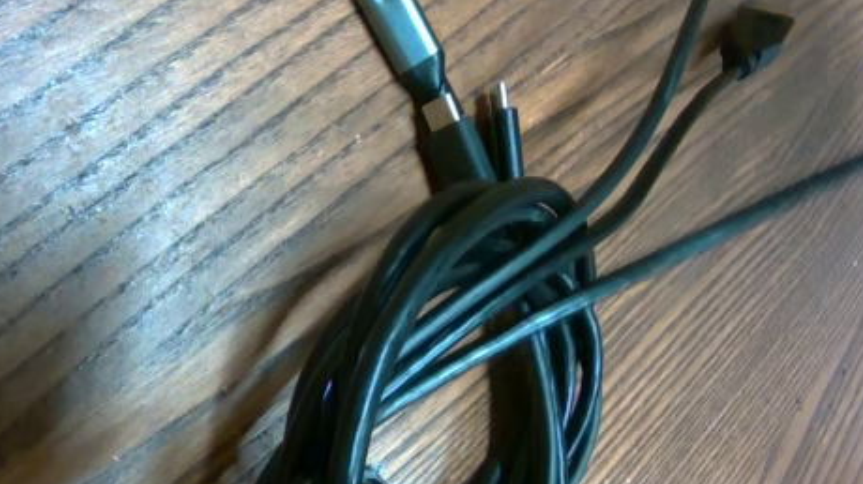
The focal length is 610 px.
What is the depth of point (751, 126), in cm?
21.5
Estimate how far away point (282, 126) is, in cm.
13.0
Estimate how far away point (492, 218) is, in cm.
12.3
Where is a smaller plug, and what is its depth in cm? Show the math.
Pixel: (757, 29)
Endpoints: (727, 29), (780, 54)
Size in the image = √((780 − 727)² + (54 − 29)²) = 59 px
Physical size ≈ 1.9 cm
Distance = focal length × physical size ÷ size in the image = 610 × 1.9 ÷ 59 = 19.6 cm
